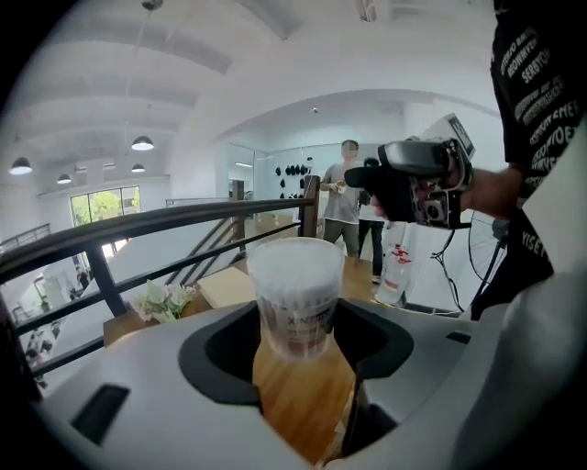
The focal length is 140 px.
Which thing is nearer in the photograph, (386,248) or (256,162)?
(386,248)

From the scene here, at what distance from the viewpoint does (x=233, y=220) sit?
2228 mm

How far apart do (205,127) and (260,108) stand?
1724 mm

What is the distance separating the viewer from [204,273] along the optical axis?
1.832 m

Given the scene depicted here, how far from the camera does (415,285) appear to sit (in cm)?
110.0

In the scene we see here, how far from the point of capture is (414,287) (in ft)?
3.629

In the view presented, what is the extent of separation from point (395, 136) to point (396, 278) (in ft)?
9.524

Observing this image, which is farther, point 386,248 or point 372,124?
point 372,124

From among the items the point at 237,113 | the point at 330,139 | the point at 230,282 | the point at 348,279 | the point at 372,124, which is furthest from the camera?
the point at 330,139

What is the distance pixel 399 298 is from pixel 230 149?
14.623ft

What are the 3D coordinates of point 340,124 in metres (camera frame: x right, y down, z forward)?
(1.072, -2.541, 2.628)

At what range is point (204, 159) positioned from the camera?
8.717 ft

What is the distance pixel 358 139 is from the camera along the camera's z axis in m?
2.594

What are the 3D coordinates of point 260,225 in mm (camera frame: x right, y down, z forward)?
(-1015, -258, 4022)

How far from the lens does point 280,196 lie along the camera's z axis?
3983mm

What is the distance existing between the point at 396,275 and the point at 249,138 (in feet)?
13.773

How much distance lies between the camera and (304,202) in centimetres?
134.5
